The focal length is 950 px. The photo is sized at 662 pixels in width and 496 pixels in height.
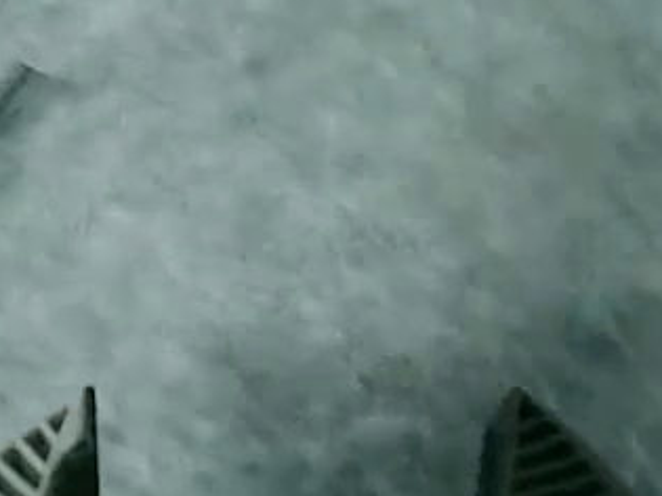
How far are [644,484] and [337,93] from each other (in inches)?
3.61

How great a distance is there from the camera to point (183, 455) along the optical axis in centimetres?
17.1

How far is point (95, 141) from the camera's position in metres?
0.197

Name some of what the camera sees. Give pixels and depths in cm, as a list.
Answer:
- grey desk [406, 64]: 19.8 cm

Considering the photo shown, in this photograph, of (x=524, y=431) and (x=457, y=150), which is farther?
(x=457, y=150)

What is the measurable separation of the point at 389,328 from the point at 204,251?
0.128 ft

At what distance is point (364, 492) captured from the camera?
0.166 meters

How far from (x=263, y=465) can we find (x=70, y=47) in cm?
10.3

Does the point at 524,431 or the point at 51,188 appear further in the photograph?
the point at 51,188

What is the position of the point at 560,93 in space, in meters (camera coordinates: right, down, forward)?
(0.044, -0.030, 0.192)

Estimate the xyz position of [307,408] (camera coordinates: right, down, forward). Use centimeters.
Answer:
(-0.4, 2.9, 17.2)

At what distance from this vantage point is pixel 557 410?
169mm

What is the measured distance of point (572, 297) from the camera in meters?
0.177

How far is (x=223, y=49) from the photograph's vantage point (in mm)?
203

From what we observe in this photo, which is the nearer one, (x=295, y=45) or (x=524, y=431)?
(x=524, y=431)

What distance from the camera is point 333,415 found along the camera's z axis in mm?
172

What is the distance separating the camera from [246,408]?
173mm

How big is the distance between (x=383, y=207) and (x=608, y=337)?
0.151ft
